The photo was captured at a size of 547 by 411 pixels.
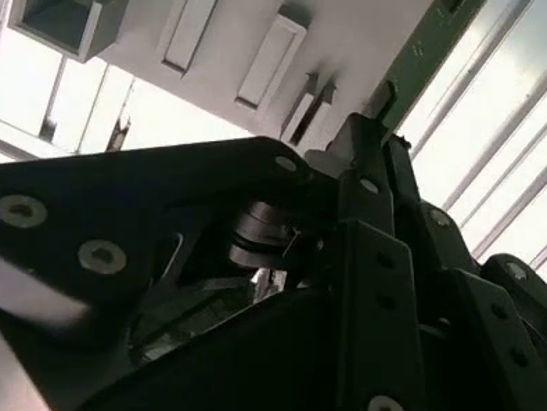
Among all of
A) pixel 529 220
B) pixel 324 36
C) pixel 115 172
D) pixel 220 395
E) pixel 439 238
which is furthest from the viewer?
pixel 529 220

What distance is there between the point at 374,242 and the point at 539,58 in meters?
0.238

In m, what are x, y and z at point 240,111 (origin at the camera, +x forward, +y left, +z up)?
(0.311, 0.018, 0.053)

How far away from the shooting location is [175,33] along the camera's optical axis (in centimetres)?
28.7

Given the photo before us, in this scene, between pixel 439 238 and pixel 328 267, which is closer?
pixel 328 267

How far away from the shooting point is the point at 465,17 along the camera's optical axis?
150 mm

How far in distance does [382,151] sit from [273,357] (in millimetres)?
84

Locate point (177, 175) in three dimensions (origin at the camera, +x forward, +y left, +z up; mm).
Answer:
(99, 17, 5)

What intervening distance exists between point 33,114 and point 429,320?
12.19 inches

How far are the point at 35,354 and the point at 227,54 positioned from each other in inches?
9.60

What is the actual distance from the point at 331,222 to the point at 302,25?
18.7 centimetres

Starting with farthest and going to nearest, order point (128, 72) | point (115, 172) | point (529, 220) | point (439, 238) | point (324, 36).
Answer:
1. point (529, 220)
2. point (128, 72)
3. point (324, 36)
4. point (439, 238)
5. point (115, 172)

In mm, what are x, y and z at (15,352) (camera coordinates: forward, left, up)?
(73, 32, -18)

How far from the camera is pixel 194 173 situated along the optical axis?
10.2 centimetres

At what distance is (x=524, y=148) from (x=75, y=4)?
0.858ft

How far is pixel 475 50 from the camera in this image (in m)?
0.283

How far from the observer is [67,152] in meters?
0.363

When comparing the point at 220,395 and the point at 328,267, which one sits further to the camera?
the point at 328,267

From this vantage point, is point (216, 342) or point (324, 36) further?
point (324, 36)

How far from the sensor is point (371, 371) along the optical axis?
0.070 m

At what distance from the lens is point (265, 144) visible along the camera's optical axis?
11.9 cm

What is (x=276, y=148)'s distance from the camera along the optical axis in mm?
121

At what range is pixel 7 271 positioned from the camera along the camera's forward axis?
72 mm
